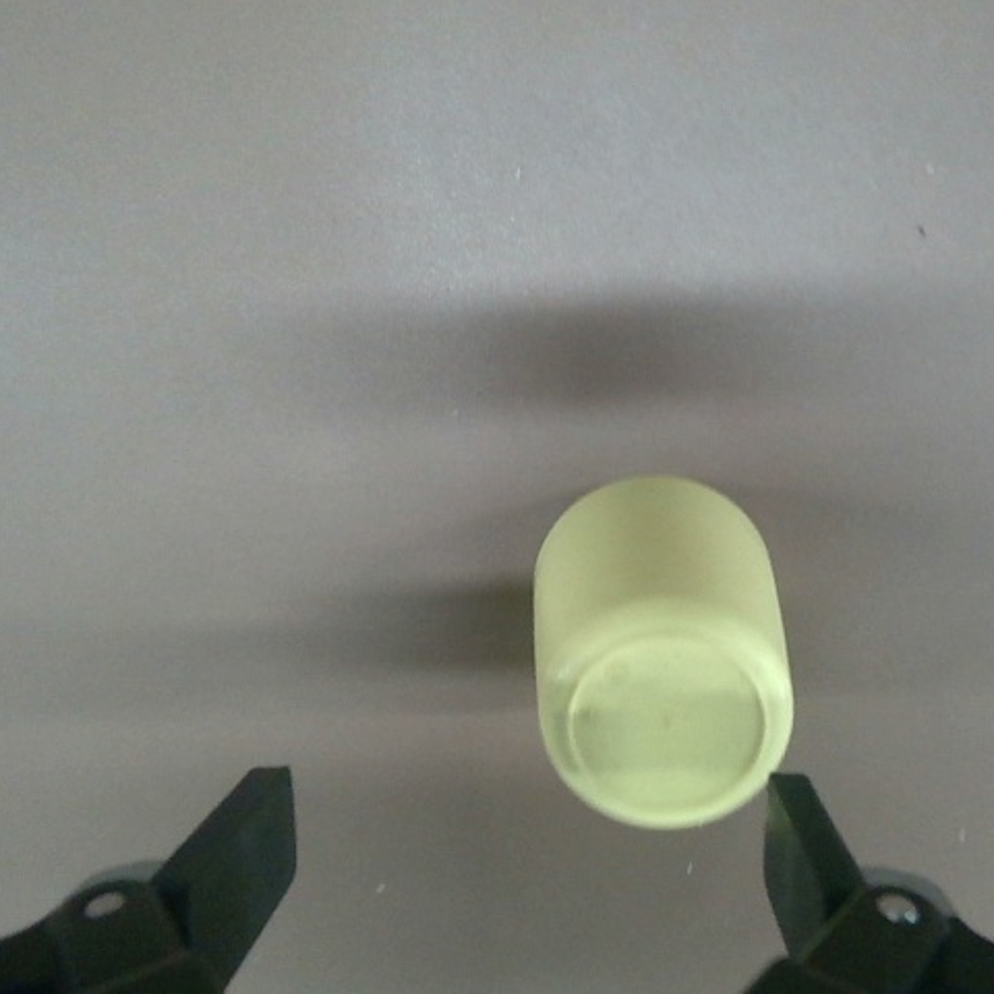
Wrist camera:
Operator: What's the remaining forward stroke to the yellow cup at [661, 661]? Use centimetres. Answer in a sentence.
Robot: Along where the gripper points, the separation between its tips and the yellow cup at [661, 661] is 0.9 cm.
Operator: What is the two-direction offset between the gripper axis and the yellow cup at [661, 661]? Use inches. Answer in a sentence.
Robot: The sideways and vertical offset from the gripper's axis to the yellow cup at [661, 661] is 1.0 in to the right and 1.0 in up.
